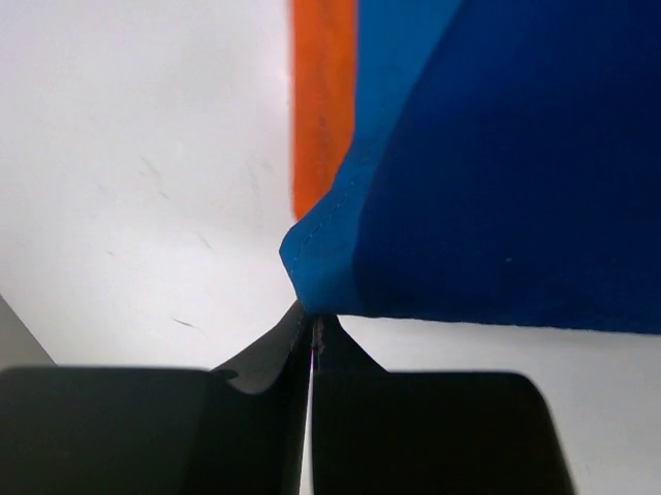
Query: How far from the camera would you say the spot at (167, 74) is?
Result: approx. 0.154 m
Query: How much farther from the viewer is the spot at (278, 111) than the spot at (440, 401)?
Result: approx. 0.116 m
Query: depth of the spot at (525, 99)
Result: approx. 0.093 m
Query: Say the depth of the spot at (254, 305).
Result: approx. 0.205 m
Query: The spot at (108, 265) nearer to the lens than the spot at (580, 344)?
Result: nope
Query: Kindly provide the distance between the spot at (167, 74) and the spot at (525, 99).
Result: approx. 0.130 m
